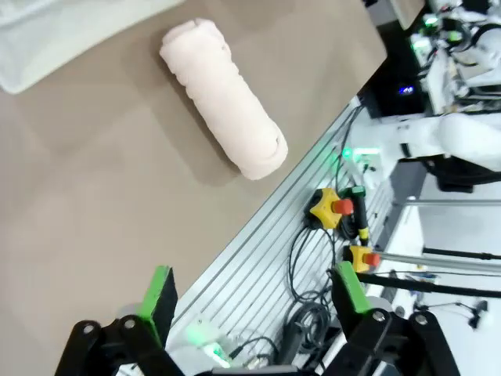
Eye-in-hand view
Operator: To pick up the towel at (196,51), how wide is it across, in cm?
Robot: 6.7cm.
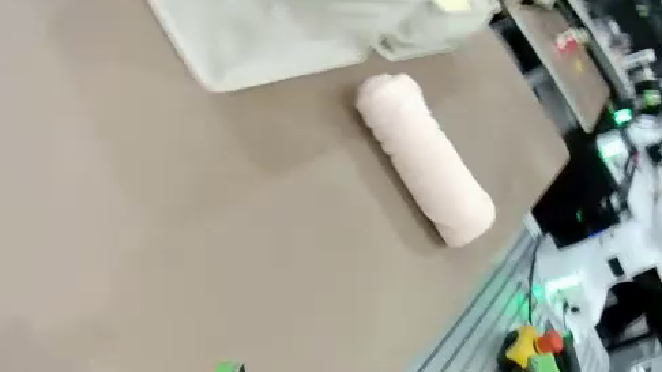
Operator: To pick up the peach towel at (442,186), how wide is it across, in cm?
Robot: 6.7cm.
